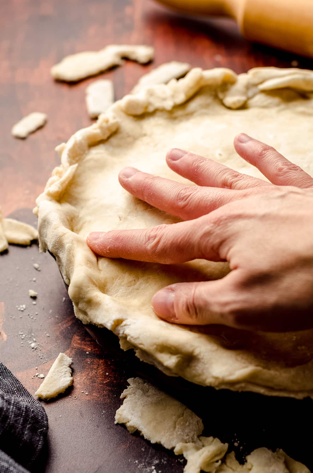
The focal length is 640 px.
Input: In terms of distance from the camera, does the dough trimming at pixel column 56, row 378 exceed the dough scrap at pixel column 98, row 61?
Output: No.
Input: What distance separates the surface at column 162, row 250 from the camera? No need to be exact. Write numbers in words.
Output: Two hundred ninety-seven millimetres.
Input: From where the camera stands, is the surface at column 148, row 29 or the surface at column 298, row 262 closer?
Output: The surface at column 298, row 262.
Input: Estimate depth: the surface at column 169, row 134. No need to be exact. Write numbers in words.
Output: Three hundred seventy-eight millimetres.
